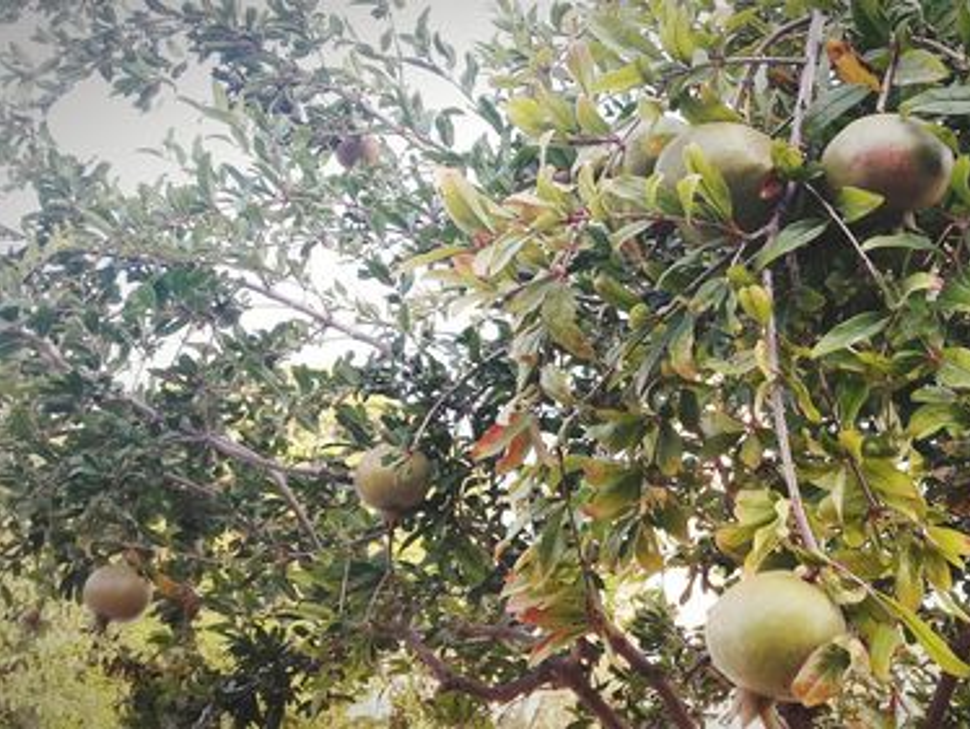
[INFO] the thin twig at column 768, row 286 z-depth: 65.8 cm
[INFO] camera depth of the point at column 826, row 198: 70.6 cm
[INFO] the point at column 820, row 610 distance to camera: 56.1 cm
[INFO] viewer distance to the point at column 538, row 587: 73.2 cm
